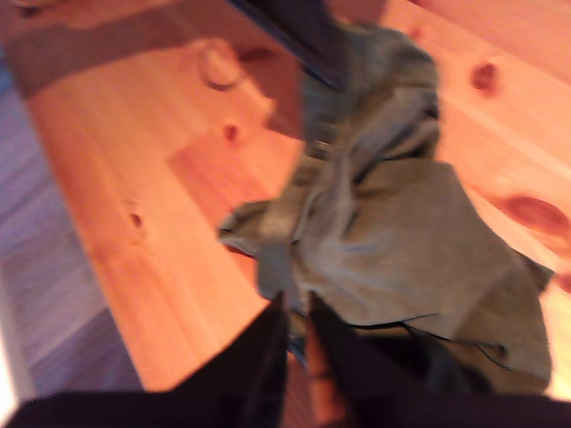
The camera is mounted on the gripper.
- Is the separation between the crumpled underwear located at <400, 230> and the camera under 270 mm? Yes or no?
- Yes
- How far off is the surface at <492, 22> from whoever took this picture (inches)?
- Looks like 12.8 in.
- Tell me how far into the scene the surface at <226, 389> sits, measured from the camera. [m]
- It's about 0.079 m away.
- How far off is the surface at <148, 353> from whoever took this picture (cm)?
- The depth is 28.2 cm.
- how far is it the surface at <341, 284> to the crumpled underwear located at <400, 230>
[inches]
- Roughly 1.6 in.
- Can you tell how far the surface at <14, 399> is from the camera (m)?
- About 0.292 m.
